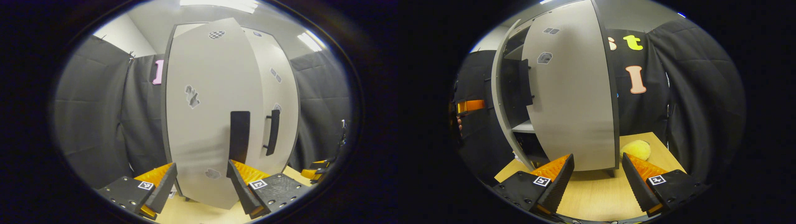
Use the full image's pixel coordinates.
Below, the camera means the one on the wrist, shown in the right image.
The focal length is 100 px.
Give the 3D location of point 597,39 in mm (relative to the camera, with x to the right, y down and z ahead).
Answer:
(-1, -233, 196)

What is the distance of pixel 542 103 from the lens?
24.2cm

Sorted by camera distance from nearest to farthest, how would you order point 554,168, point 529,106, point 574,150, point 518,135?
1. point 554,168
2. point 529,106
3. point 574,150
4. point 518,135

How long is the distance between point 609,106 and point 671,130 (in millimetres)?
875

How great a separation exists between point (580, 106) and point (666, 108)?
0.91 metres

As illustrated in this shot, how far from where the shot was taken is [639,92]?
0.84 m

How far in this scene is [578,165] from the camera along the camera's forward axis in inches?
12.99

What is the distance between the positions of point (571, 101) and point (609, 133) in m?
0.15

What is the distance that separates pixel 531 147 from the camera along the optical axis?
1.497 ft

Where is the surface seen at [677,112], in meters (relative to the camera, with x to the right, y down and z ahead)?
(0.754, -0.015, 0.704)

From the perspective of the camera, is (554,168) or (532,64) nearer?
(554,168)

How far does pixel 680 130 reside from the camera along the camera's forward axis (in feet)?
2.12

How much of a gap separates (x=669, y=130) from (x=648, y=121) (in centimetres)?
25.3

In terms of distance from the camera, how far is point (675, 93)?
67.4 cm

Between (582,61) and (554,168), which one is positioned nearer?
(554,168)

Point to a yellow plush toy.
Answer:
(636,149)

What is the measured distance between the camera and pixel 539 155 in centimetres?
44.4

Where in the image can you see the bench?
[597,196]

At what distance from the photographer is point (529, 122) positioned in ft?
1.46

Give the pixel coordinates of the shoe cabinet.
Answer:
(505, 93)
